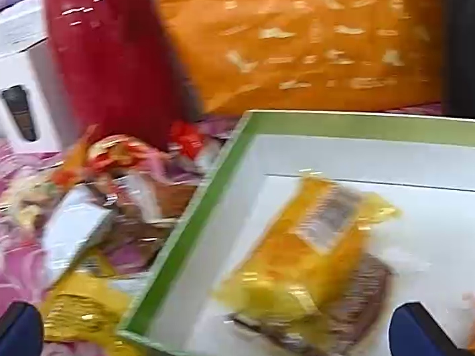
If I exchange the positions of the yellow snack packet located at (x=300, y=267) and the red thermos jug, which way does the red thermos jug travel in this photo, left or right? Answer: right
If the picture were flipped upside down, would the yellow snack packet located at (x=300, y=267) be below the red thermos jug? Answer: no
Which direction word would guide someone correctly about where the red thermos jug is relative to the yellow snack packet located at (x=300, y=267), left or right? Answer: left
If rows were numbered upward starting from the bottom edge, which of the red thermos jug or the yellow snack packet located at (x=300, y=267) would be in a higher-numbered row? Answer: the red thermos jug
